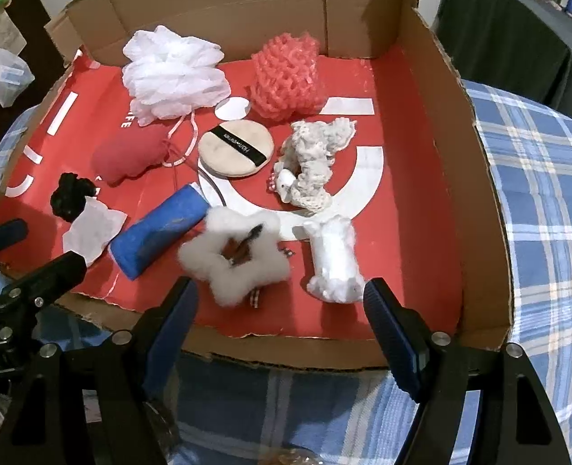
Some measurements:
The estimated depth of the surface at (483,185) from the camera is 3.9 inches.
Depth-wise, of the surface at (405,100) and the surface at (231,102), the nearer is the surface at (405,100).
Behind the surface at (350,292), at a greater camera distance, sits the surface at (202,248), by 0.8 inches.
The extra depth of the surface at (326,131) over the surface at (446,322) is 1.4 inches.
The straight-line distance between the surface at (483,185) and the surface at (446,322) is 2.7 inches.
